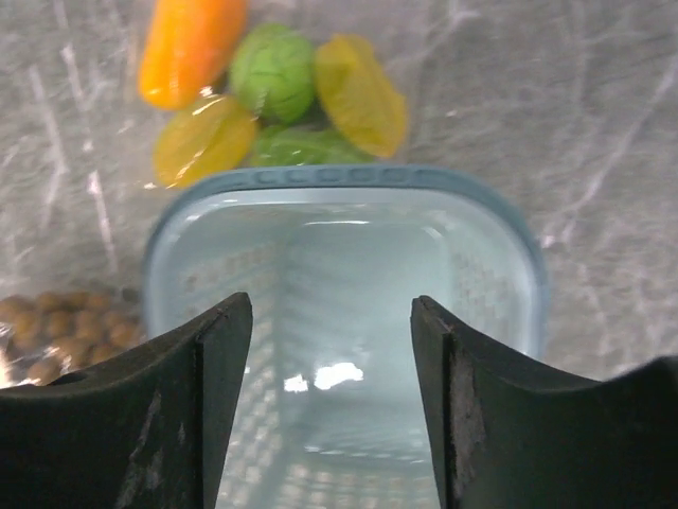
Input: Does the gap between the lens and the surface at (x=217, y=113) exceed 30 inches? (Y/N)
Output: N
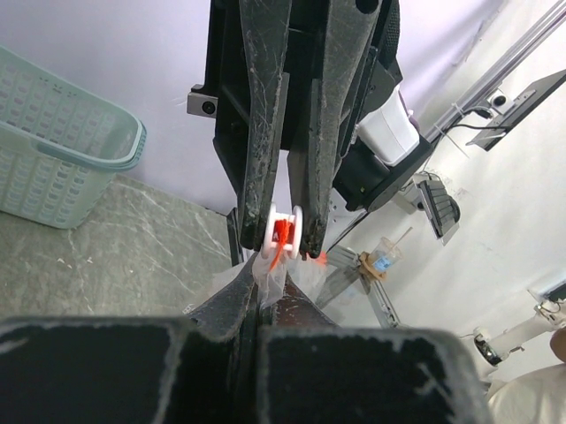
Input: Does the gap between the lens and the surface at (x=59, y=44) exceed 40 inches? (Y/N)
Output: N
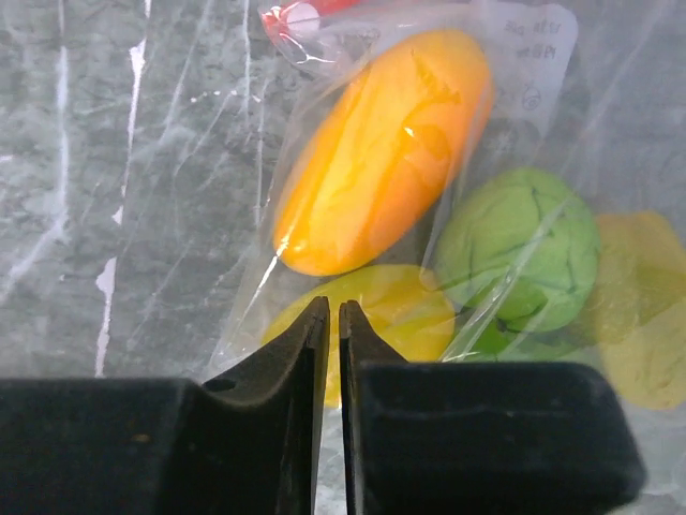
Input: Does the gap between the lens and the surface at (x=414, y=395) exceed 0.6 inches? (Y/N)
Output: Y
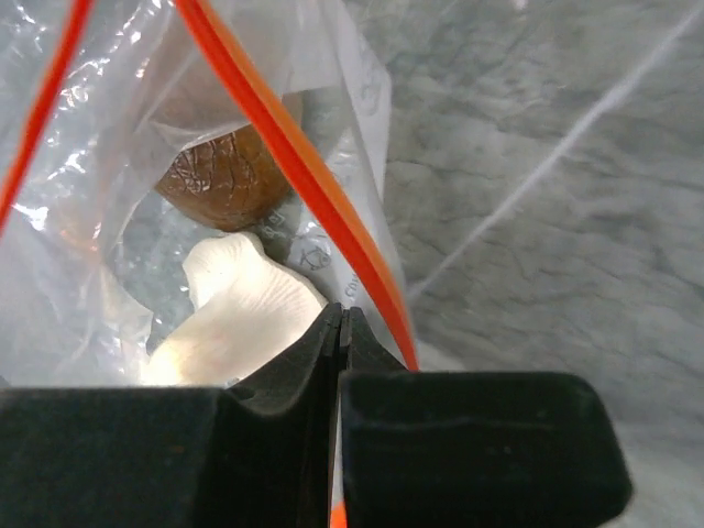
Input: Does the gap between the lens and the surface at (x=200, y=127) exceed 11 inches? (Y/N)
Output: N
